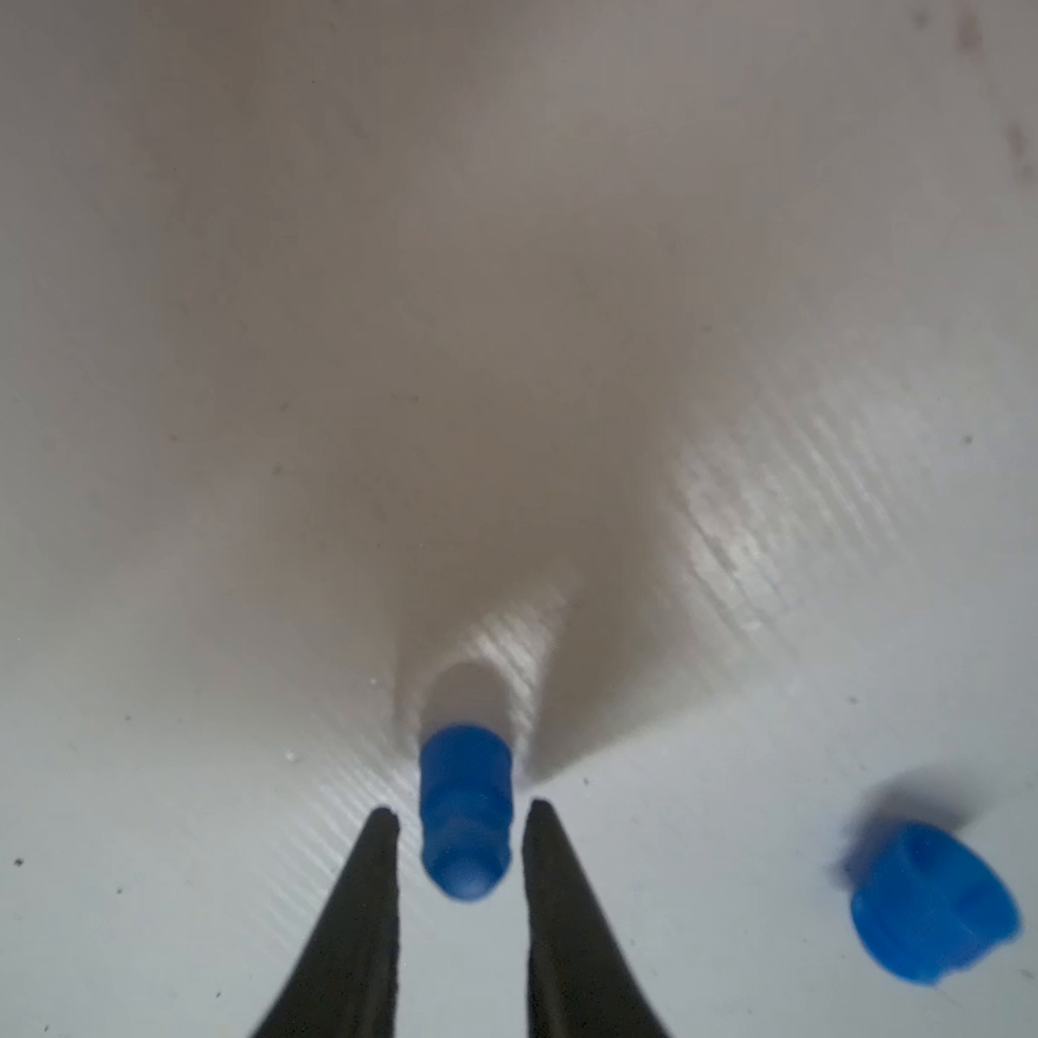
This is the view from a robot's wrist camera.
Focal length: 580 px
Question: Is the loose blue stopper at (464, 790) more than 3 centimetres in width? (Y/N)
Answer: N.

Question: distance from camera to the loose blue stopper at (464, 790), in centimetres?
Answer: 9.1

